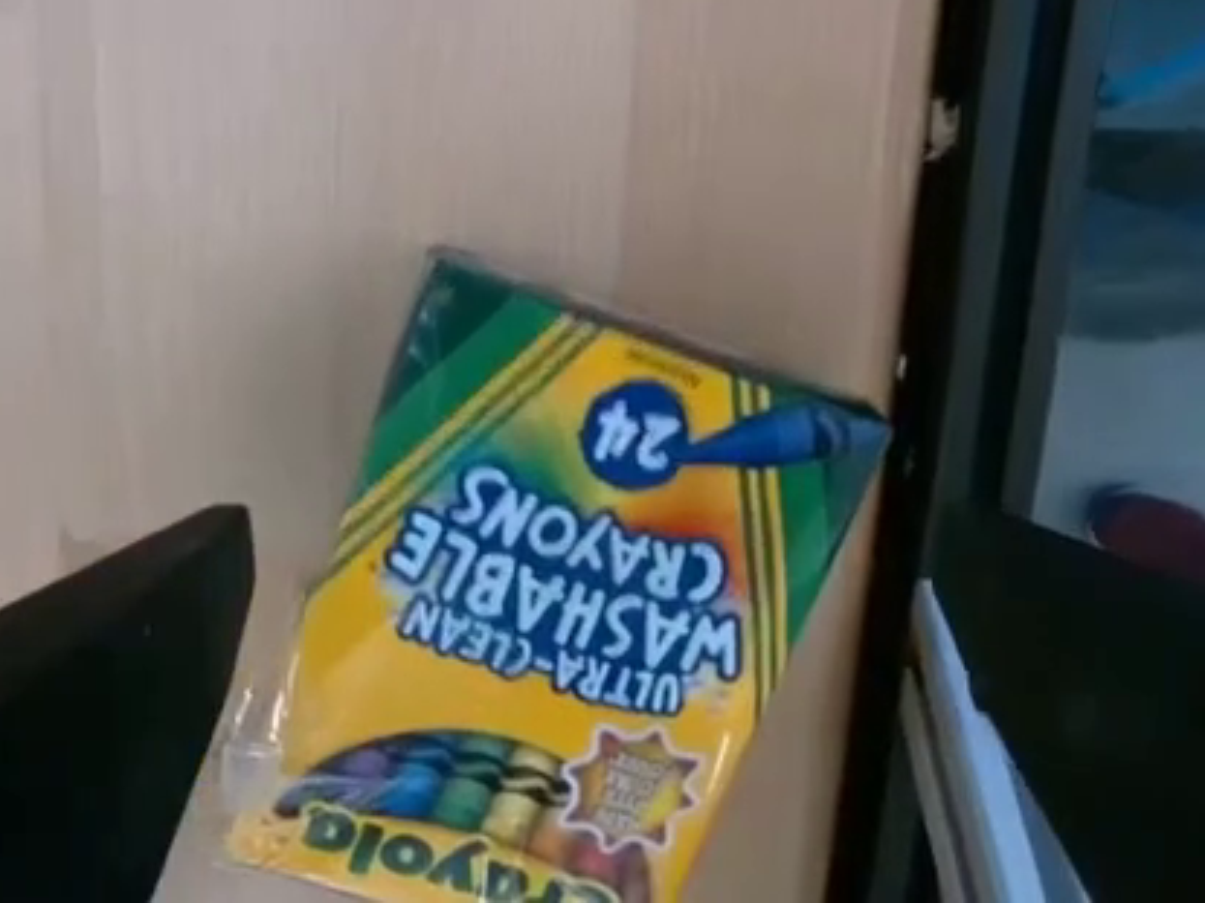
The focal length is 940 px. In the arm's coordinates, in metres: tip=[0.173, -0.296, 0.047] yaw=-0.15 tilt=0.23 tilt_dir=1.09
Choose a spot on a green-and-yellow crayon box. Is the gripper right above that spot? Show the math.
Green-and-yellow crayon box: at (561, 628)
Where the gripper would land: (557, 500)
Error right in the image ~ 0.001 m
Error up in the image ~ -0.019 m
Image right, in the arm's axes = (cos(yaw), sin(yaw)) = (cos(-0.15), sin(-0.15)) = (0.989, -0.149)
Image up, in the arm's axes = (-sin(yaw), cos(yaw)) = (0.149, 0.989)
Move = error right * image right + error up * image up = 0.001 * (0.989, -0.149) + (-0.019) * (0.149, 0.989) = (-0.002, -0.019) m
Target = tip + move = (0.173, -0.296) + (-0.002, -0.019) = (0.171, -0.315) m
Length of the move = sqrt((-0.002)**2 + (-0.019)**2) = 0.019 m
Lined up (within 0.02 m)? 0.019 < 0.02, so yes
